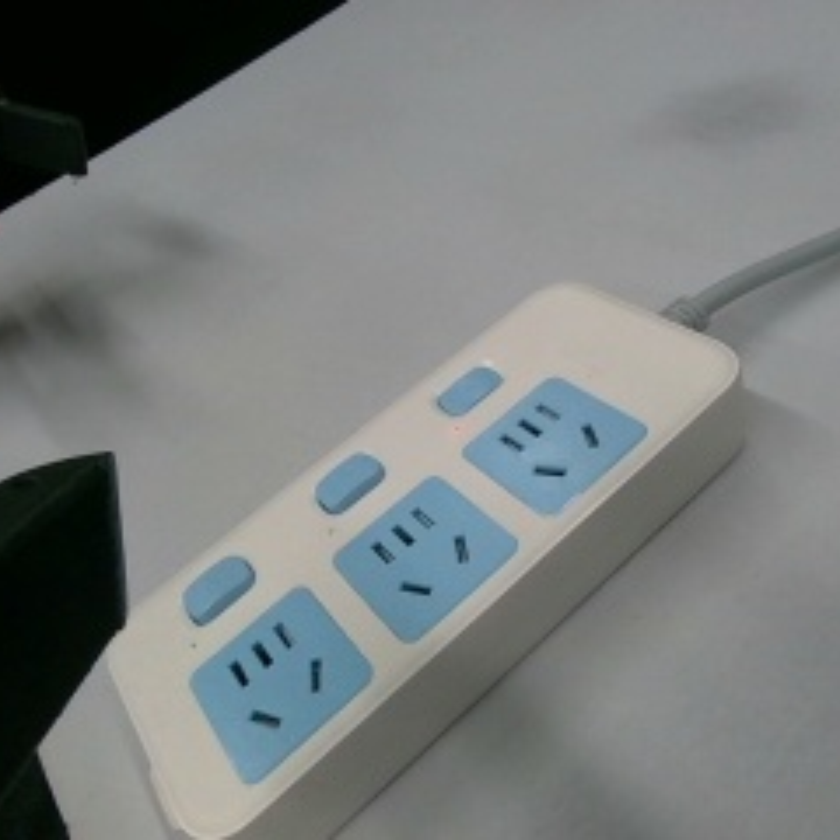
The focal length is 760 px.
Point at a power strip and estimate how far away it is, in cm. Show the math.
Position in the image: (302, 656)
Opposite edges: (155, 788), (680, 330)
Apparent span = √((680 - 155)² + (788 - 330)²) = 697 px
True span ≈ 16.4 cm
Depth = focal length × true span / apparent span = 760 × 16.4 / 697 = 17.9 cm
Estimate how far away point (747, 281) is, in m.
0.23
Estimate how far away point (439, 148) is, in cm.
38.3
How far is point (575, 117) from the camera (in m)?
0.36
